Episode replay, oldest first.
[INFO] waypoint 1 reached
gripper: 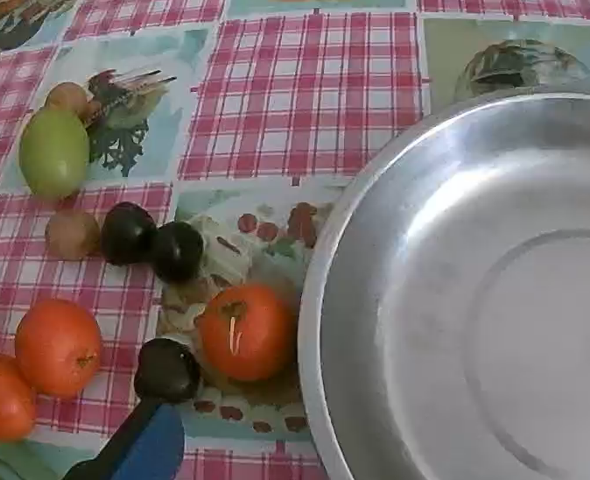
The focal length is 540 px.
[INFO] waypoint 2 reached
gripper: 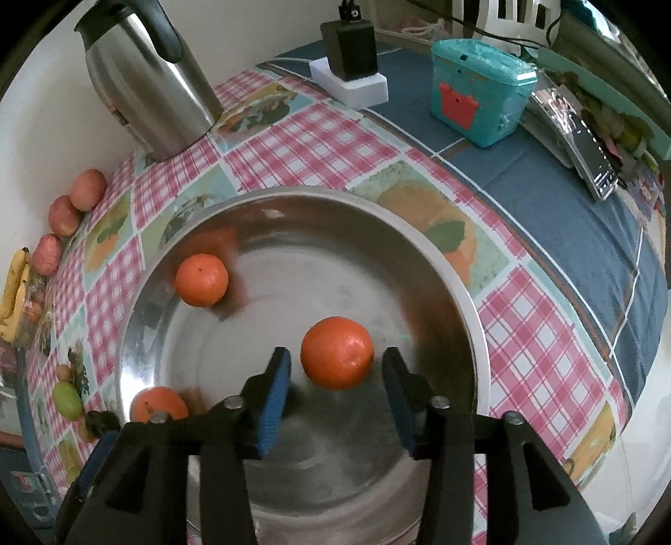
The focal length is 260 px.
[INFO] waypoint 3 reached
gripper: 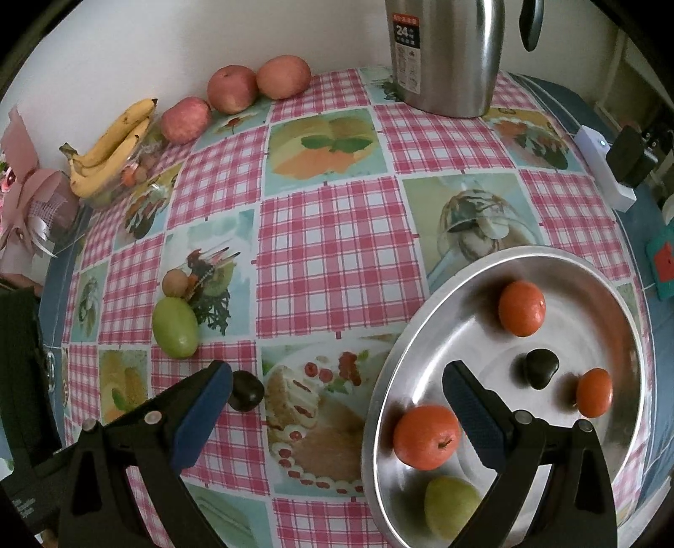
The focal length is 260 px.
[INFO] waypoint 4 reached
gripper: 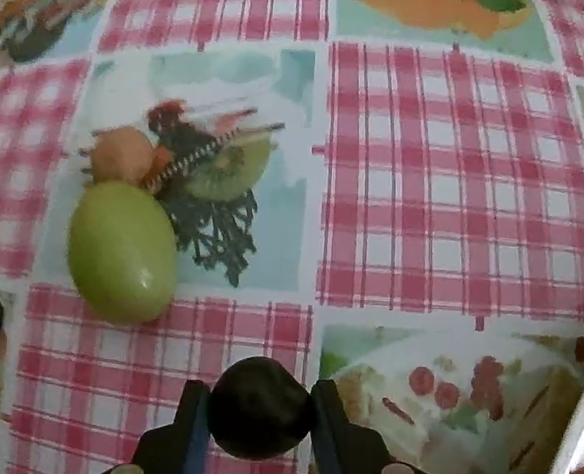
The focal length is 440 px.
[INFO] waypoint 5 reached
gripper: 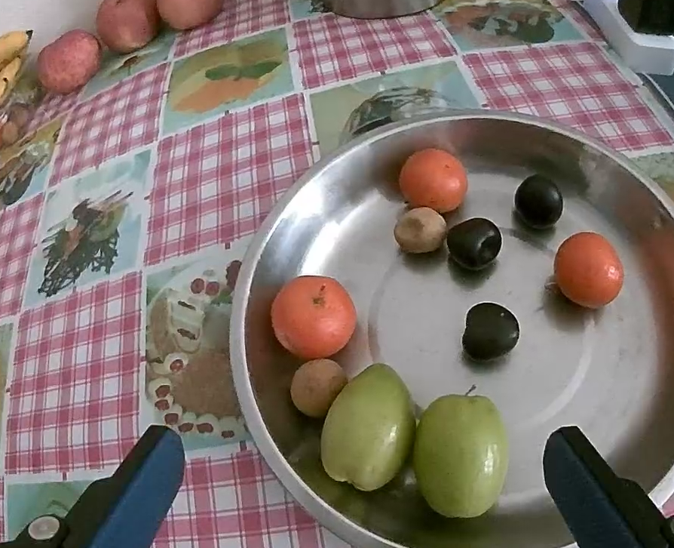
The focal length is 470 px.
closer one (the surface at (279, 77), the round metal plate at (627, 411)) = the round metal plate at (627, 411)
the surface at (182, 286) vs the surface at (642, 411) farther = the surface at (182, 286)
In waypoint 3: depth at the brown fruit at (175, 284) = 192 millimetres
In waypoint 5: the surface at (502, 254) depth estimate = 235 millimetres
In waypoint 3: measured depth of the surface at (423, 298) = 168 millimetres
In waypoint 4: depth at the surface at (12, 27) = 224 millimetres
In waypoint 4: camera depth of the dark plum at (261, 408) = 106 millimetres
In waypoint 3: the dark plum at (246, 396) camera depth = 151 millimetres
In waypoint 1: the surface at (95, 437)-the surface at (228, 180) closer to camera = the surface at (95, 437)
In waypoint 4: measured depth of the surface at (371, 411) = 141 millimetres
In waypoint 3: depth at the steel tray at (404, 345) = 131 millimetres
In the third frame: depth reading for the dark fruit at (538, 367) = 119 millimetres
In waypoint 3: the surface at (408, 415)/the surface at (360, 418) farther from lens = the surface at (360, 418)
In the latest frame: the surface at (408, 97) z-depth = 307 millimetres
